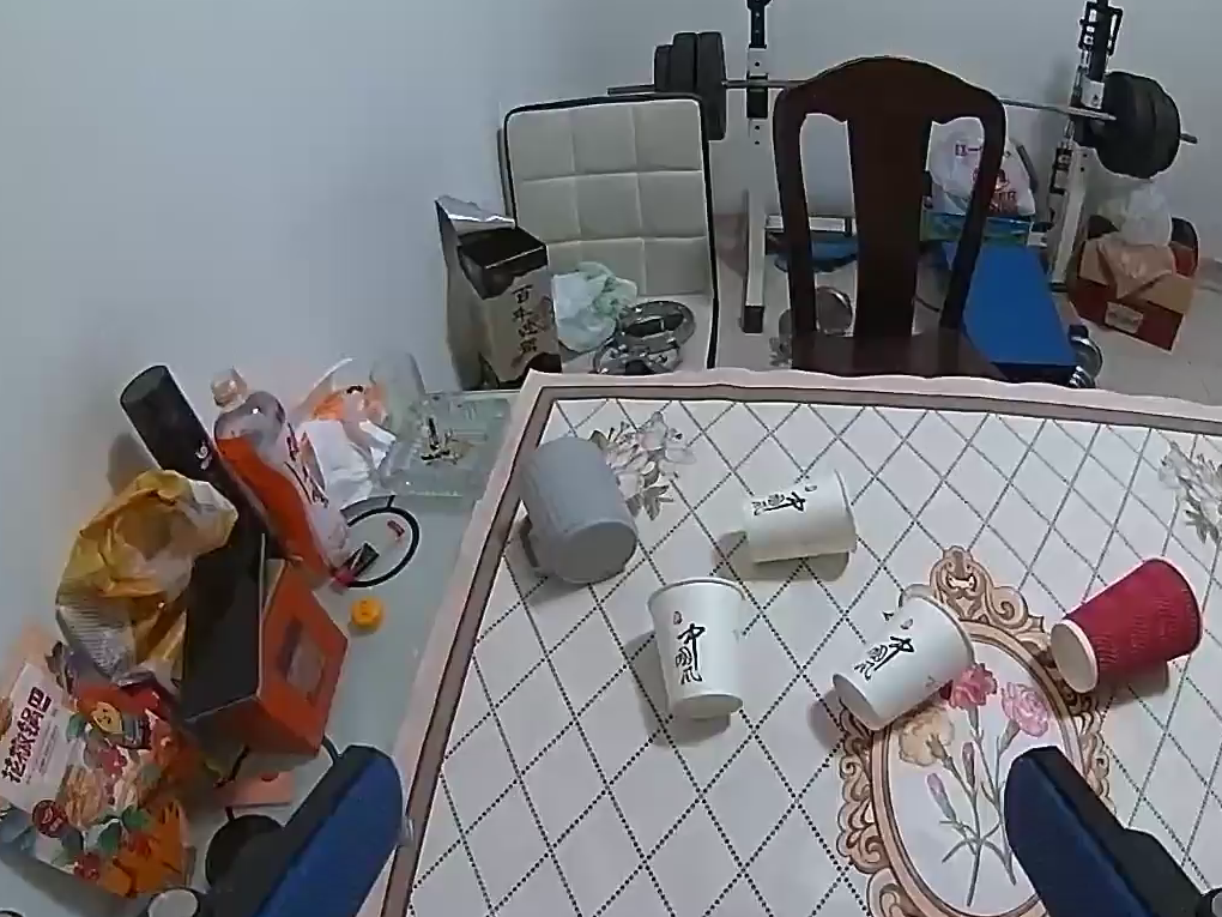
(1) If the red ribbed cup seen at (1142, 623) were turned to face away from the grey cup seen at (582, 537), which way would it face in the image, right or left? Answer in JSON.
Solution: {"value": "right"}
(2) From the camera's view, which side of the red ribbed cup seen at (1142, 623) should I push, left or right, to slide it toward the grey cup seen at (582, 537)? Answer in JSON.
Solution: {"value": "right"}
